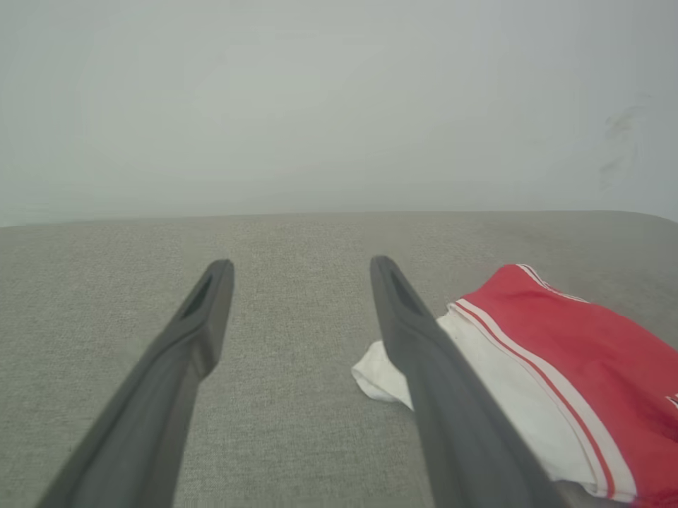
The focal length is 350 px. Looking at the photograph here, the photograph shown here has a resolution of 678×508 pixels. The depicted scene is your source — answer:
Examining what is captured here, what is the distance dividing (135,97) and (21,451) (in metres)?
0.502

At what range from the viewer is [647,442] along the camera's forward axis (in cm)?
19.7

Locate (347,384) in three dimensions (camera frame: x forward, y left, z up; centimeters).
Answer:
(24.2, -0.5, -9.0)

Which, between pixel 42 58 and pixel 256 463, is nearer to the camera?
pixel 256 463

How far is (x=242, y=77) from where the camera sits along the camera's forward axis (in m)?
0.522

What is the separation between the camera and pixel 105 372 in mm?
231

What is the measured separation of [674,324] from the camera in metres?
0.326

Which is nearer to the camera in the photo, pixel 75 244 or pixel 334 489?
pixel 334 489

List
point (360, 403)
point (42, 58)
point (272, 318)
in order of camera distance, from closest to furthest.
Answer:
point (360, 403) < point (272, 318) < point (42, 58)

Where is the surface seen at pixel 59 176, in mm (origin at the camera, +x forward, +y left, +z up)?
(547, 477, 132)

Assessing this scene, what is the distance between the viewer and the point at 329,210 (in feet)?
2.210

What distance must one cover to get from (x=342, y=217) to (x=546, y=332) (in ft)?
0.894

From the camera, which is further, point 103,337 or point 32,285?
point 32,285

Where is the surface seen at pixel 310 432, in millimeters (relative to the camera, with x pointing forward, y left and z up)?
(212, 18, -110)

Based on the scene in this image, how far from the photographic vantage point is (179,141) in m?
0.554

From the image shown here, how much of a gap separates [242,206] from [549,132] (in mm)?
606

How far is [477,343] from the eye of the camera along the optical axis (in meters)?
0.269

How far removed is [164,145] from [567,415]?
0.615 meters

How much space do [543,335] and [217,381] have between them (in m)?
0.240

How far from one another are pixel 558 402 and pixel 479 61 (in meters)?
0.560

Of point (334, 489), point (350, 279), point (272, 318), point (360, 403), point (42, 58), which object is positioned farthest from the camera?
point (42, 58)

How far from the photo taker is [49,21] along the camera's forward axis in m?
0.434

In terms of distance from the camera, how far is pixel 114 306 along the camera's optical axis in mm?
284
